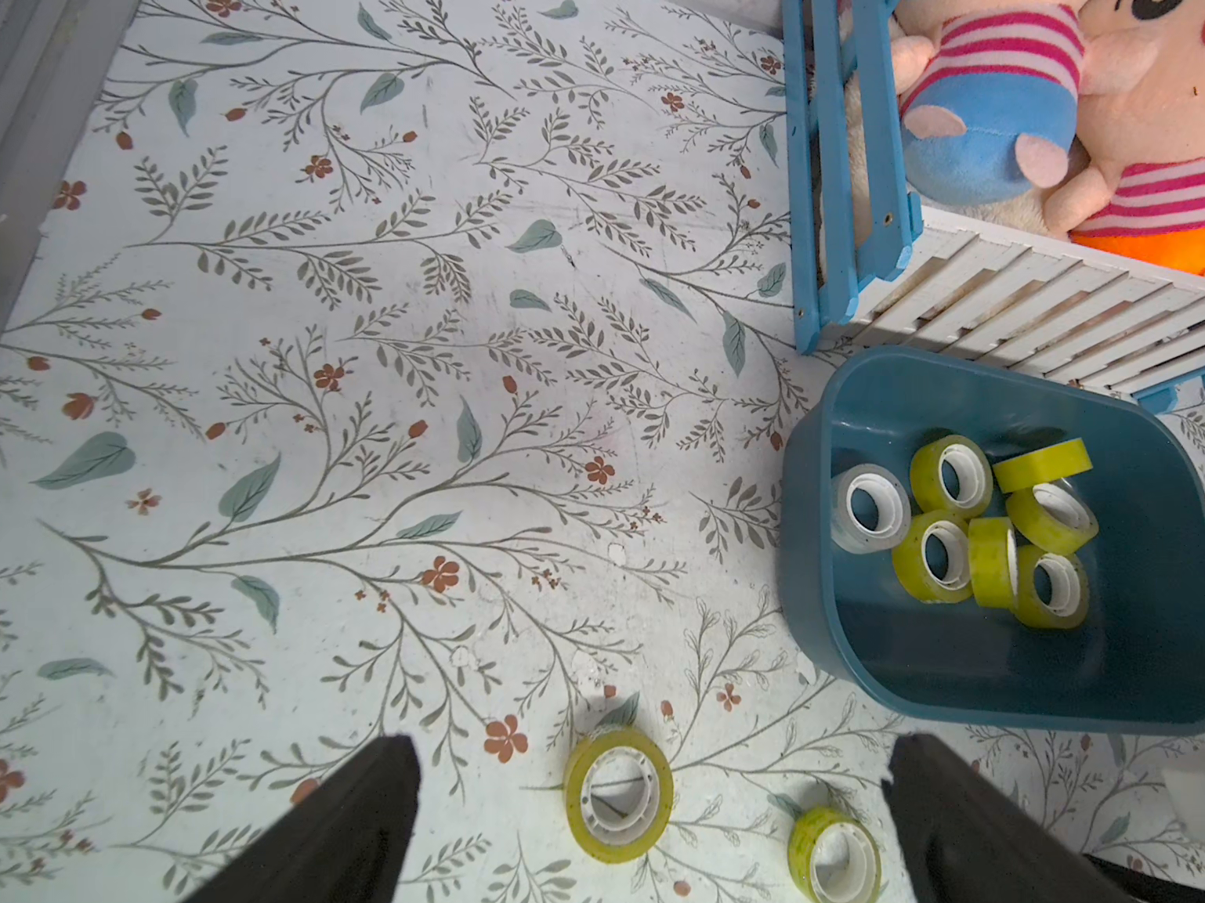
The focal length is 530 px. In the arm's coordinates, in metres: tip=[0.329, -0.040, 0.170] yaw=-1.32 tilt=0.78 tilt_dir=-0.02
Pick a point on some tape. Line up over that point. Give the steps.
Tape: pixel (832, 850)
Where the gripper would land: (579, 679)
Gap right in the image: about 0.128 m
Gap up in the image: about -0.078 m
Image right, in the arm's axes = (cos(yaw), sin(yaw)) = (cos(-1.32), sin(-1.32)) = (0.248, -0.969)
Image up, in the arm's axes = (-sin(yaw), cos(yaw)) = (0.969, 0.248)
Move = gap right * image right + gap up * image up = 0.128 * (0.248, -0.969) + (-0.078) * (0.969, 0.248) = (-0.044, -0.143) m
Target = tip + move = (0.329, -0.040) + (-0.044, -0.143) = (0.285, -0.183) m
Length of the move = sqrt((-0.044)^2 + (-0.143)^2) = 0.150 m
Lined up before the move (within 0.02 m)? 0.150 >= 0.02, so no
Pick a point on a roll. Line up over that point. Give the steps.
Roll: pixel (879, 536)
Where the gripper would land: (579, 679)
Gap right in the image: about 0.161 m
Gap up in the image: about 0.066 m
Image right, in the arm's axes = (cos(yaw), sin(yaw)) = (cos(-1.32), sin(-1.32)) = (0.248, -0.969)
Image up, in the arm's axes = (-sin(yaw), cos(yaw)) = (0.969, 0.248)
Move = gap right * image right + gap up * image up = 0.161 * (0.248, -0.969) + 0.066 * (0.969, 0.248) = (0.104, -0.140) m
Target = tip + move = (0.329, -0.040) + (0.104, -0.140) = (0.433, -0.180) m
Length of the move = sqrt(0.104^2 + (-0.140)^2) = 0.174 m
Lined up before the move (within 0.02 m)? 0.174 >= 0.02, so no
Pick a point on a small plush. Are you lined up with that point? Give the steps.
Small plush: pixel (1171, 200)
Where the gripper would land: (579, 679)
Gap right in the image: about 0.315 m
Gap up in the image: about 0.237 m
Image right, in the arm's axes = (cos(yaw), sin(yaw)) = (cos(-1.32), sin(-1.32)) = (0.248, -0.969)
Image up, in the arm's axes = (-sin(yaw), cos(yaw)) = (0.969, 0.248)
Move = gap right * image right + gap up * image up = 0.315 * (0.248, -0.969) + 0.237 * (0.969, 0.248) = (0.308, -0.246) m
Target = tip + move = (0.329, -0.040) + (0.308, -0.246) = (0.637, -0.286) m
Length of the move = sqrt(0.308^2 + (-0.246)^2) = 0.394 m
Lined up (within 0.02 m)? 0.394 >= 0.02, so no
